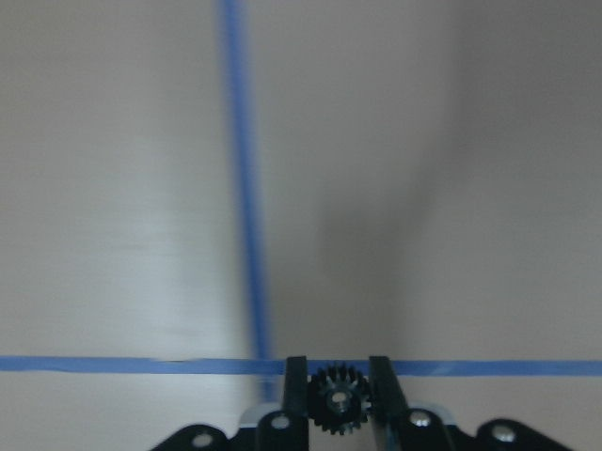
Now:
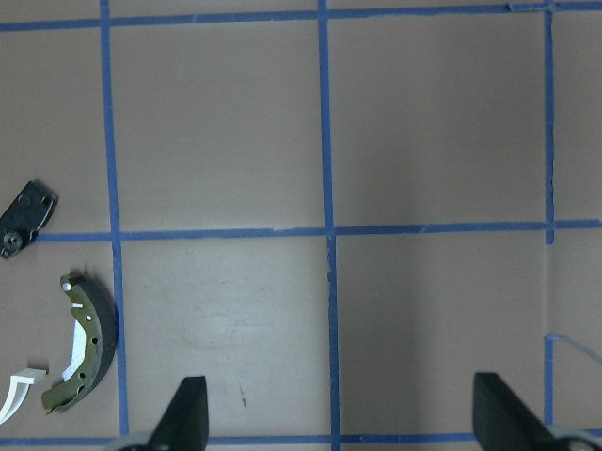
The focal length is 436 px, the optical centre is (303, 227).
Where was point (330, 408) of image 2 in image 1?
out of view
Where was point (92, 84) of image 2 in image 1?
out of view
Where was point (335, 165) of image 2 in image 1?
[270, 244]
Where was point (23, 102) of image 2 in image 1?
out of view
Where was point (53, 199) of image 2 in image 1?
out of view
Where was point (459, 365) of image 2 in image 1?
out of view
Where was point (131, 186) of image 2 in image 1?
out of view
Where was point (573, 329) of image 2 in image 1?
out of view
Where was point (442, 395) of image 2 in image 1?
out of view
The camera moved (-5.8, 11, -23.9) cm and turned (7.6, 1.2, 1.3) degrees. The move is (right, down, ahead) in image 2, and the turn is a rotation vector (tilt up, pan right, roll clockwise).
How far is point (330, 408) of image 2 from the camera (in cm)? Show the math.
Match in image 1: out of view, so can't triangulate
Estimated depth ≈ 49.3 cm
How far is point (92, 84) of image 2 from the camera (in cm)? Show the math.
Match in image 1: out of view, so can't triangulate
Estimated depth ≈ 47.9 cm
